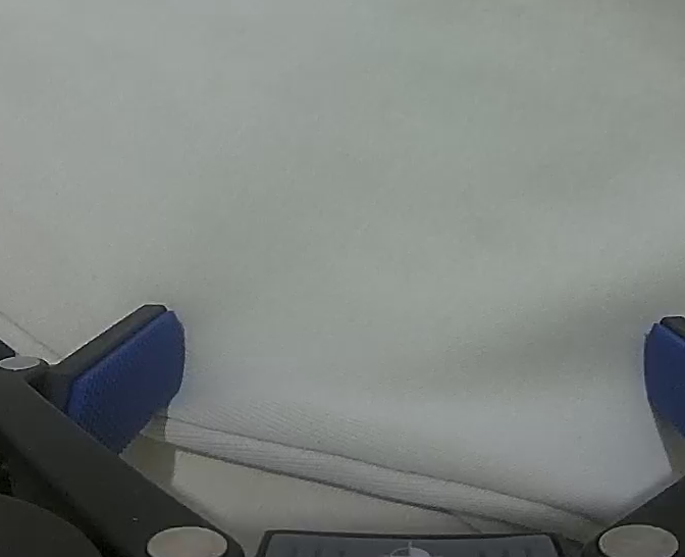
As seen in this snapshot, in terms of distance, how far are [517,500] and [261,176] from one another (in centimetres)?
9.0

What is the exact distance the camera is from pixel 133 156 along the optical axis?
0.582 ft

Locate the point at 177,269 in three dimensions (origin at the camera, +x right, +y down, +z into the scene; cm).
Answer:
(-3.6, -0.1, 16.6)

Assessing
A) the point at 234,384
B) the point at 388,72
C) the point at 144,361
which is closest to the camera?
the point at 144,361

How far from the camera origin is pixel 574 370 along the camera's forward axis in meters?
0.149

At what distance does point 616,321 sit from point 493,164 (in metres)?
0.046

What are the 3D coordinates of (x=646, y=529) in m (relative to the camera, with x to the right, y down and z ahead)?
(0.028, 0.025, 0.065)

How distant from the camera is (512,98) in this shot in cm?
17.5

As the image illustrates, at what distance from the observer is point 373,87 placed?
0.180 meters

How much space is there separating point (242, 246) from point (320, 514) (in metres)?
0.060

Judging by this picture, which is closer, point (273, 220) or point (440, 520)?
point (440, 520)

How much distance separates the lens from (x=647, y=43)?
17.5cm

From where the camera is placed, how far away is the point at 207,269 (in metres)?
0.165

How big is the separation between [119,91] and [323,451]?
0.336 ft

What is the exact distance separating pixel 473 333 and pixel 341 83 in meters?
0.070

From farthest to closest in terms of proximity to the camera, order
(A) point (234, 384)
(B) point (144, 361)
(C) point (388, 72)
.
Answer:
1. (C) point (388, 72)
2. (A) point (234, 384)
3. (B) point (144, 361)

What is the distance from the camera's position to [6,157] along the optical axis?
0.582ft

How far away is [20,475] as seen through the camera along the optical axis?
0.083 metres

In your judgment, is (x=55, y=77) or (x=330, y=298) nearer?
(x=330, y=298)

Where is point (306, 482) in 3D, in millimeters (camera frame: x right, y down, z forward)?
(-8, 41, 150)

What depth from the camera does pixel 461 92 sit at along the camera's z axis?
17.7 centimetres

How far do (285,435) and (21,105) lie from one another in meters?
0.108
